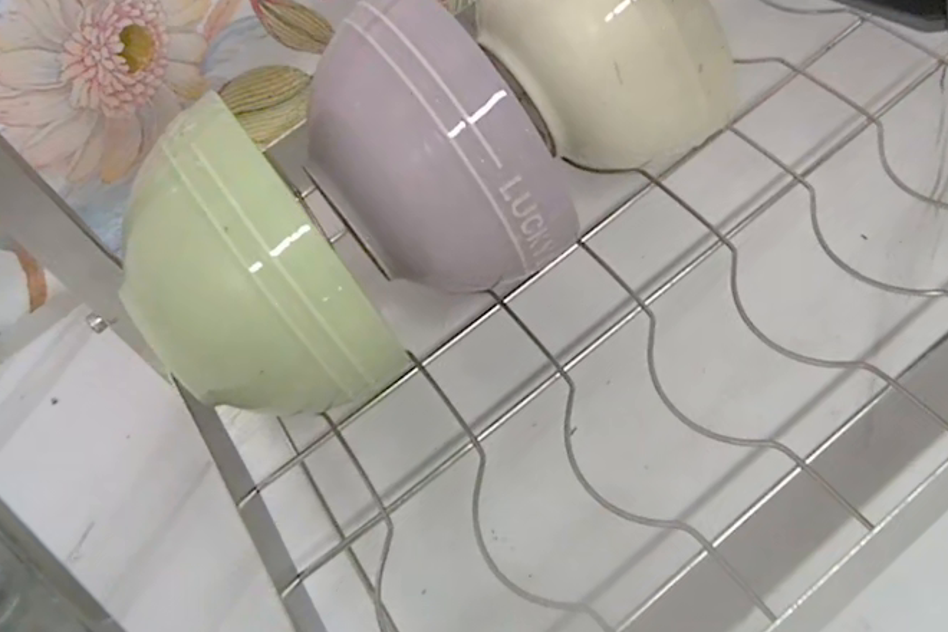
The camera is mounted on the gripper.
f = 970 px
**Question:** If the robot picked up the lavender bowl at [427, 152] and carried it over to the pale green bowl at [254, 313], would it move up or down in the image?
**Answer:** Down.

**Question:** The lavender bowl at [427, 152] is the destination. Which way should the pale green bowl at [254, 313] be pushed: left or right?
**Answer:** Right.

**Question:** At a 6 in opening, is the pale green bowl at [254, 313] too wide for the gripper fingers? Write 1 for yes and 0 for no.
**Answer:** 0

